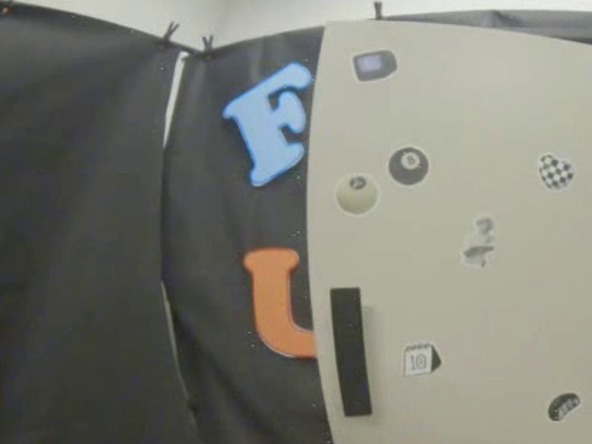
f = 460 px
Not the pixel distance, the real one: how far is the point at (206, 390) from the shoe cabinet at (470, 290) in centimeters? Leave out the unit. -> 110.4
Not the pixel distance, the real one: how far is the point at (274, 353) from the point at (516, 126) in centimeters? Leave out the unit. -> 98.4
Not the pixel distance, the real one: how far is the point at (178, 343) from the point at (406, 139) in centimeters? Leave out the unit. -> 115.3
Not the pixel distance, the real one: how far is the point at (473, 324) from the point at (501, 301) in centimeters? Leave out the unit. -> 4.3
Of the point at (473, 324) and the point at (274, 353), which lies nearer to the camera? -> point at (473, 324)
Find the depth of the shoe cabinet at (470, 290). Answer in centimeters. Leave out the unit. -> 45.6
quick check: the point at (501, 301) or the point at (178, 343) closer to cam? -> point at (501, 301)
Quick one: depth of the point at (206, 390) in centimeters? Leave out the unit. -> 132.9
